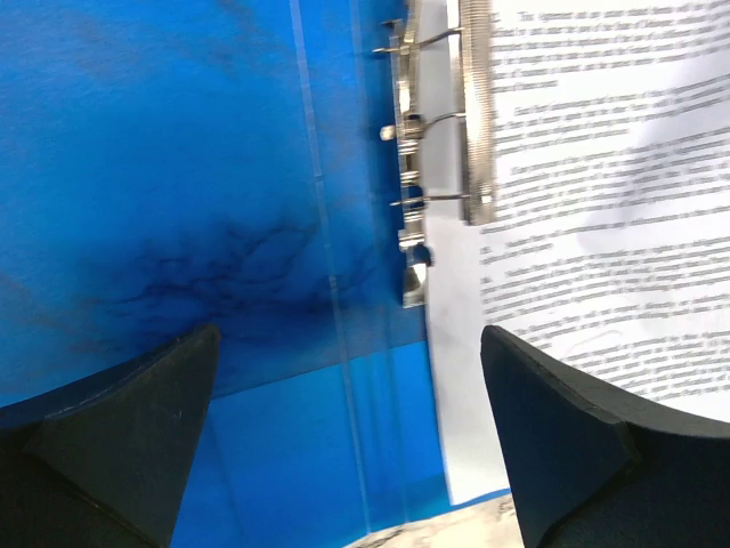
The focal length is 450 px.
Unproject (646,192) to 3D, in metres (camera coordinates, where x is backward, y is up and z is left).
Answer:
(-0.204, 0.040, -0.128)

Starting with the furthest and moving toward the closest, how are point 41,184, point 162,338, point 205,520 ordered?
point 205,520 → point 162,338 → point 41,184

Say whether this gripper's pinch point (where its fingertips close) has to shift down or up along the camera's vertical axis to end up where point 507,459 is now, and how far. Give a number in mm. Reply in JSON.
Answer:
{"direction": "down", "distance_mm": 31}

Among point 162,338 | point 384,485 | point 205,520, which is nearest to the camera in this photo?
point 162,338

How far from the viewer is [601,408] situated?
3.13 inches

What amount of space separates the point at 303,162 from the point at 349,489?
142 millimetres

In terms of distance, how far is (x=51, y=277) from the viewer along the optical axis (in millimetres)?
130

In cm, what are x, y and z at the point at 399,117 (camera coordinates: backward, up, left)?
(-14.3, 5.2, -1.0)

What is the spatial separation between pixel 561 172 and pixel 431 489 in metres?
0.16

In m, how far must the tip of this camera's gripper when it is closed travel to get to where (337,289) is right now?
0.02

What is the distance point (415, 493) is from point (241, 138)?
0.18 metres

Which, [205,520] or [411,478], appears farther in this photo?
[411,478]

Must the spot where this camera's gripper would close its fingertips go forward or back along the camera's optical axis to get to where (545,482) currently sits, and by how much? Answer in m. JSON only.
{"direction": "back", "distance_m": 0.052}

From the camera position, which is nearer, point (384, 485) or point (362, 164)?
point (362, 164)

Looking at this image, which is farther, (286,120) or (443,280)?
(443,280)

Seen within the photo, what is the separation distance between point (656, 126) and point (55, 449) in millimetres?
233

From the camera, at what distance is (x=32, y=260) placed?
12.7 centimetres

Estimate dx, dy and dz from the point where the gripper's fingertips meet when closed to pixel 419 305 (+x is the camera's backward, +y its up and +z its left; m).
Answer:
(-0.031, 0.008, -0.027)

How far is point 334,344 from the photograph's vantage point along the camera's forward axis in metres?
0.17

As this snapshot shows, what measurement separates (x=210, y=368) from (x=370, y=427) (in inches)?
3.14

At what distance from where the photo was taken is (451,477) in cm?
21.6

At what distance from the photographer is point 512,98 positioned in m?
0.16

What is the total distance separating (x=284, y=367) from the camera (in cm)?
16.7

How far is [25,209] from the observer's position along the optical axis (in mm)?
122

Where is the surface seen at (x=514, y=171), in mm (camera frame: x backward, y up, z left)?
(-174, 42, -57)

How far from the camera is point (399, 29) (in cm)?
13.8

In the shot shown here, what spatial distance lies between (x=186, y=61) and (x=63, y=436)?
0.335 ft
